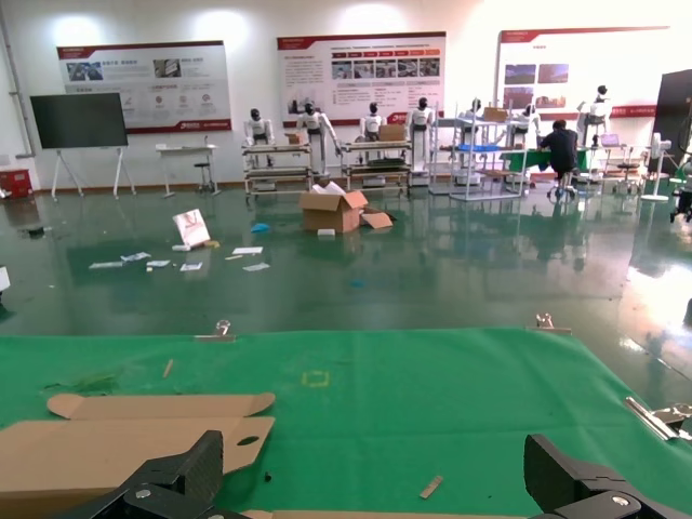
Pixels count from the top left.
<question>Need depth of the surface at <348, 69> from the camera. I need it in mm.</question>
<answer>6638 mm</answer>
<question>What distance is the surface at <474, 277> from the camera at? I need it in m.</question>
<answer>3.513 m</answer>
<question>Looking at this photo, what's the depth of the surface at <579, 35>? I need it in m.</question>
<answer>6.295 m</answer>
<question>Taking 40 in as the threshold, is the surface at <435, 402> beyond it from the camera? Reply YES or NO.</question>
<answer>NO</answer>
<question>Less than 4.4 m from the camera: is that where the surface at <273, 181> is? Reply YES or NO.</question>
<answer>NO</answer>
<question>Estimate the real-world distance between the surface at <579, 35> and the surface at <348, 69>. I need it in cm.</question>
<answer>349.9 cm</answer>
